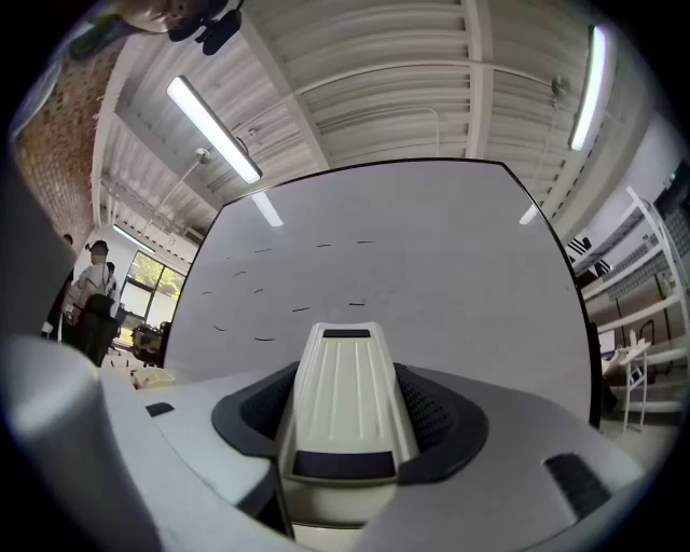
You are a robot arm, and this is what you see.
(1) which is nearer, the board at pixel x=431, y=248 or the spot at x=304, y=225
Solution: The board at pixel x=431, y=248.
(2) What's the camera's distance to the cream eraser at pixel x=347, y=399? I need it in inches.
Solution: 2.7 in.
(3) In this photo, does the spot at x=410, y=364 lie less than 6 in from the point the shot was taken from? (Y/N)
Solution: N.
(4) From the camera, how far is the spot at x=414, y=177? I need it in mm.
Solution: 426 mm.
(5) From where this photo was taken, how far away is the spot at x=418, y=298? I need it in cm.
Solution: 26.6 cm.
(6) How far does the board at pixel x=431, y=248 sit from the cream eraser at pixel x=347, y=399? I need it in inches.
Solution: 12.3 in.
